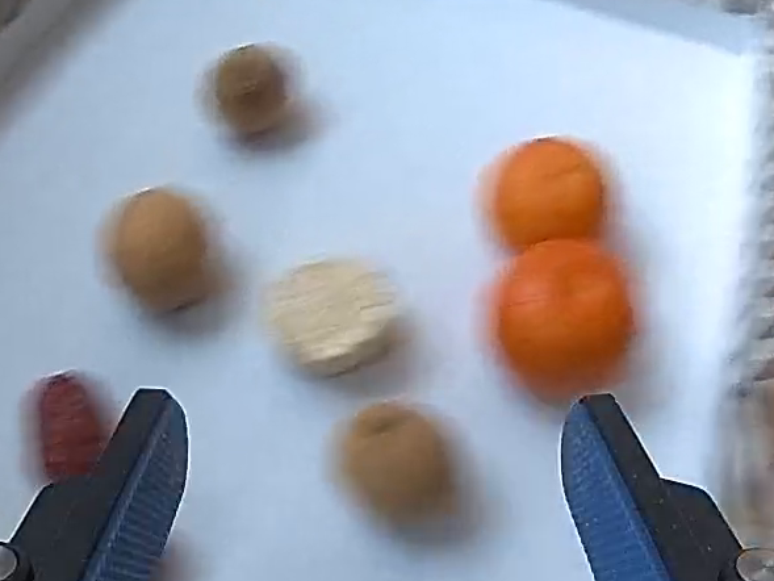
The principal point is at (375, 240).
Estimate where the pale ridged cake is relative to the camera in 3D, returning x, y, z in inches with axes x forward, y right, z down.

[6.7, -0.3, 0.8]

